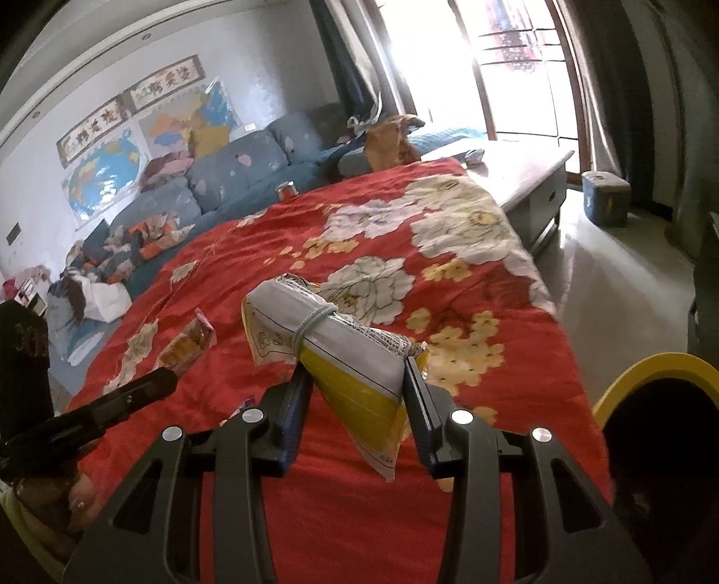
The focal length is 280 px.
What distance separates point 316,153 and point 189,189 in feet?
4.111

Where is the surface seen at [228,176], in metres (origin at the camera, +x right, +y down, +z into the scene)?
(-1.175, -1.095, 2.159)

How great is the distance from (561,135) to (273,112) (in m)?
2.826

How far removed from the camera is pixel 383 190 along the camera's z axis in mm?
503

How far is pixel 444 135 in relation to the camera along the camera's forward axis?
4.984 ft

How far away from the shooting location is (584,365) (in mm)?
623

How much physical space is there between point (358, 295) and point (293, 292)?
164 mm

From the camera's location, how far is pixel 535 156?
0.915 meters

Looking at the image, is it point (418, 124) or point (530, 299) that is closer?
point (530, 299)

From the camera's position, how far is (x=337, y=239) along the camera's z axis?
38.2 centimetres

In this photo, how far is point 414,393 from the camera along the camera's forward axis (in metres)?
0.090

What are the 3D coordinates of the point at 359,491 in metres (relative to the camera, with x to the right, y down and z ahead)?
(0.001, 0.113, 0.131)

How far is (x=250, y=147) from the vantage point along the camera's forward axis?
224.4 cm

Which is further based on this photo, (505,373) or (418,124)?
(418,124)

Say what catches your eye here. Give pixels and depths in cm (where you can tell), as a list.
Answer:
- grey elastic band (315, 319)
- yellow-and-white bag (333, 342): 10.6 cm

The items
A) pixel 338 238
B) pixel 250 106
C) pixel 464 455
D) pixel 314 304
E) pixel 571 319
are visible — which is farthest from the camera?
pixel 250 106

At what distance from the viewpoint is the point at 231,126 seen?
7.424 feet

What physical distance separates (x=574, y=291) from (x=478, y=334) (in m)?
1.003
